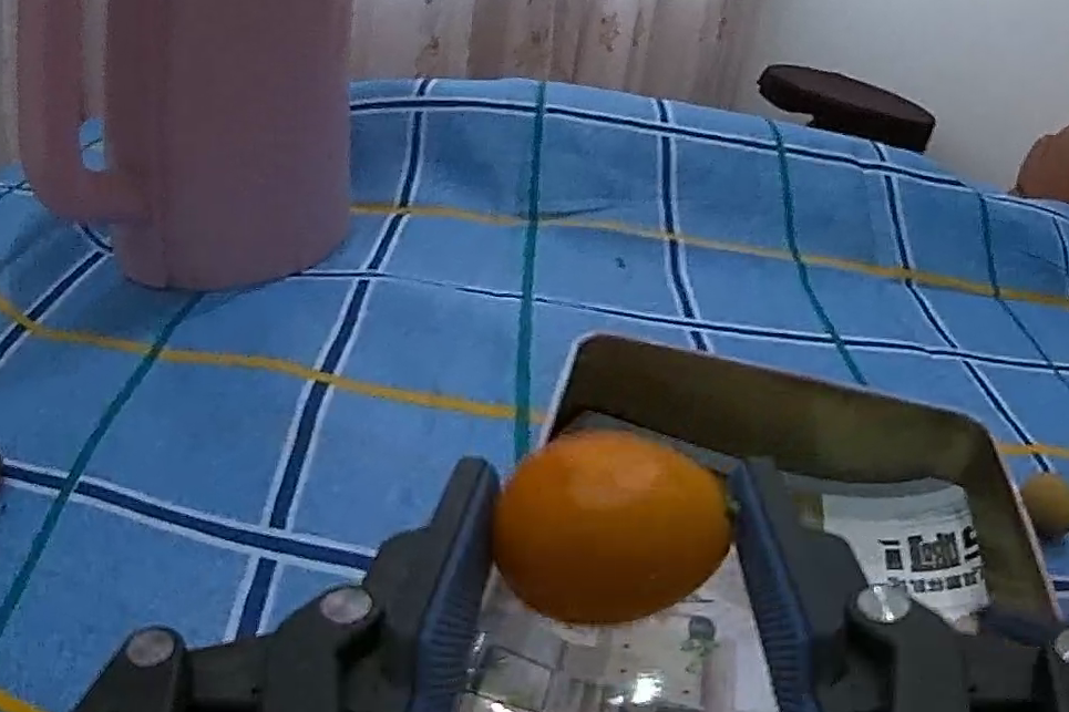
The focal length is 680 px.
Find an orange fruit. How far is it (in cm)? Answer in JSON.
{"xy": [610, 525], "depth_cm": 10.0}
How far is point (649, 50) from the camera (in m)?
2.006
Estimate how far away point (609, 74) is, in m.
1.723
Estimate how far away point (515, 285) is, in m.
0.326
